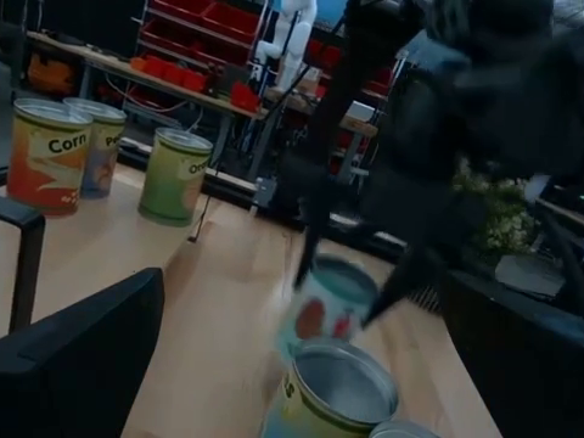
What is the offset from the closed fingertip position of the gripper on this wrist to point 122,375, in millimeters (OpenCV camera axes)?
(-40, 12, -30)

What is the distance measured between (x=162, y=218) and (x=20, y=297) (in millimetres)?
337

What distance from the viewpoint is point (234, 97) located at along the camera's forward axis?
2986 millimetres

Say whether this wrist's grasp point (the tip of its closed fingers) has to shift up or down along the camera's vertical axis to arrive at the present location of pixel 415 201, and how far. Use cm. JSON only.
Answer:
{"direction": "up", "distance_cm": 3.1}

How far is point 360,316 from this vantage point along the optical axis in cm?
31.4

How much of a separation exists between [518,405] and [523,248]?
556 mm

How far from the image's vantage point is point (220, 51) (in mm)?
3883

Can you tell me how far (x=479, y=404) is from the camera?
0.44m

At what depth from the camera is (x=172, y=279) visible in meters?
0.44

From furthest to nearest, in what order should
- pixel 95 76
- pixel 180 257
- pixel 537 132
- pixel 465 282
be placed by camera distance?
pixel 95 76
pixel 180 257
pixel 537 132
pixel 465 282

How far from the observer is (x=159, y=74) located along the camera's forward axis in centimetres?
304.2

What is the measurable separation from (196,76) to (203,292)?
292.7 cm

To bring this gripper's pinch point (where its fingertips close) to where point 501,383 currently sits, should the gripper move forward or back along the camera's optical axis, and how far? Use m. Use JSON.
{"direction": "back", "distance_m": 0.023}

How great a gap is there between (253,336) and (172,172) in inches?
7.86

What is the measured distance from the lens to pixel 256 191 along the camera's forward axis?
2.573 feet

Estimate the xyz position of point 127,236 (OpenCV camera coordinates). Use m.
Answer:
(-0.174, 0.019, 0.407)

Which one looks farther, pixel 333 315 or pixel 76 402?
pixel 333 315

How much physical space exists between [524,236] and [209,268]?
43.6 cm

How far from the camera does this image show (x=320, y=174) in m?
0.31

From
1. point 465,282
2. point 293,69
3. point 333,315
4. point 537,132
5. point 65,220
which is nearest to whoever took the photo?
point 465,282

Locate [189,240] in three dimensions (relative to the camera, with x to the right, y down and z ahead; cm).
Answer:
(-14.4, 3.0, 54.5)

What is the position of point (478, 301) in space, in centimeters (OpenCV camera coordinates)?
(4.3, 1.9, 9.3)

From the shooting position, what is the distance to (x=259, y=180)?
88.1cm

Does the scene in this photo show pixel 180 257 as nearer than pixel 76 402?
No

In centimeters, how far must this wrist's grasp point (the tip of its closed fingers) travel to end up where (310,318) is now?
21.8

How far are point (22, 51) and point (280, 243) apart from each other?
4249 millimetres

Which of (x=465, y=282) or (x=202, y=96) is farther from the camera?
(x=202, y=96)
